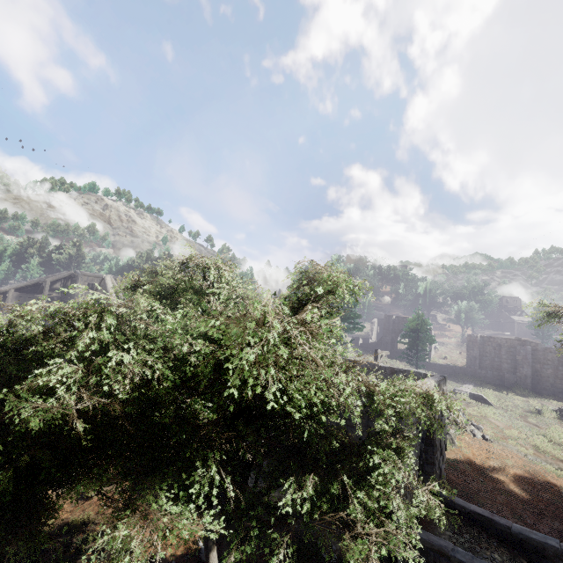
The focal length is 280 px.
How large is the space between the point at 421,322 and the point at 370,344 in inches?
571

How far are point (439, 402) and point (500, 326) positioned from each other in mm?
94782

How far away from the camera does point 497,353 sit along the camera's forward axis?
35.1 m

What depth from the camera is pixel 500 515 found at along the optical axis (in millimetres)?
11516

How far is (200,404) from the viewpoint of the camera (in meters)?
3.71

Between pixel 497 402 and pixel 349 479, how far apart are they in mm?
31526

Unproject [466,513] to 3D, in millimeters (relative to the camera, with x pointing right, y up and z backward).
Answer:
(7123, -8916, -10828)

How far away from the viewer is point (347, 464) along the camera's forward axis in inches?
204

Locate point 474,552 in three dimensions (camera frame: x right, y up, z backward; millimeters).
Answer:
(6500, -9106, -9477)

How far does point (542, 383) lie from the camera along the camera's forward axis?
32.2 m

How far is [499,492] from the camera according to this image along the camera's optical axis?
43.7 ft

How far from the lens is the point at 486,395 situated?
1186 inches

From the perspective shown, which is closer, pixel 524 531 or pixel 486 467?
pixel 524 531

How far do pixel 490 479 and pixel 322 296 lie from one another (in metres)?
16.6

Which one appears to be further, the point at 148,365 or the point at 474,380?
the point at 474,380

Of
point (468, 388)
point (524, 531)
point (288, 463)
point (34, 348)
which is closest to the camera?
point (288, 463)

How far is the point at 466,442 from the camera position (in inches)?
685

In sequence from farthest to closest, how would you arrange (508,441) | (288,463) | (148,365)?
1. (508,441)
2. (288,463)
3. (148,365)

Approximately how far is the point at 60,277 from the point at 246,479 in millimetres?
33244

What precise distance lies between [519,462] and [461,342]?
44365mm

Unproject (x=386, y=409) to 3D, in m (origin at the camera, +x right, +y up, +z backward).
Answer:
(1.74, -2.12, -4.66)

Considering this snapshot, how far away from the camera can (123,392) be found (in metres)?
4.01

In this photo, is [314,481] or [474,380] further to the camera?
[474,380]
